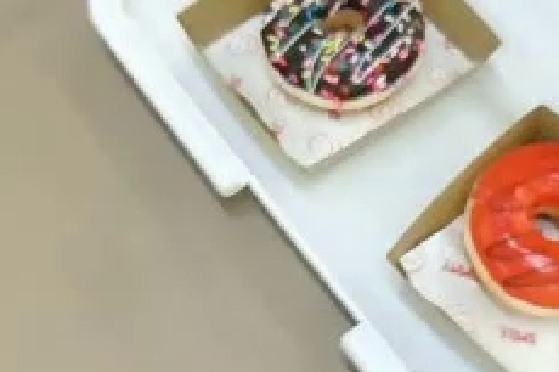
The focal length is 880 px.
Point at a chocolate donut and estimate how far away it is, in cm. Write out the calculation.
Position in the image: (343, 35)
Edge pixels: (267, 59), (422, 7)
Size in pixels = √((422 − 267)² + (59 − 7)²) = 163 px
True size ≈ 9.4 cm
Depth = focal length × true size ÷ size in pixels = 880 × 9.4 ÷ 163 = 50.7 cm
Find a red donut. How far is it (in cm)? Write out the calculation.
Position in the image: (548, 212)
Edge pixels: (551, 142), (551, 314)
Size in pixels = 314 − 142 = 172 px
True size ≈ 9.3 cm
Depth = focal length × true size ÷ size in pixels = 880 × 9.3 ÷ 172 = 47.6 cm
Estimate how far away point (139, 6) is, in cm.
51.2
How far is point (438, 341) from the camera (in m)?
0.45
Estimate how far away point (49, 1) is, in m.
0.53
